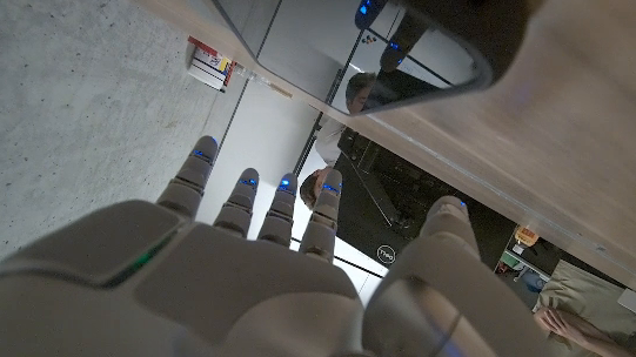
Q: I'm checking: the spot at (614,235) further than 400 millimeters from the camera? True or false?
A: false
Q: If you measured from the camera, how much farther would the spot at (131,129) be than the spot at (534,179)? Give it in mm.
A: 513
Q: Checking: how far is the spot at (80,113) from the spot at (534,179)? Give it in mm.
A: 638
Q: If I'm looking through this camera, how far away is the spot at (453,169)? Give it in mm.
A: 291
Q: Report the depth value at the spot at (99,163). Give it in mm.
A: 590
Q: The spot at (561,230) is how far from the camera? Give it in mm.
A: 297
Q: what depth is the spot at (80,113) at
Give it in mm.
A: 466
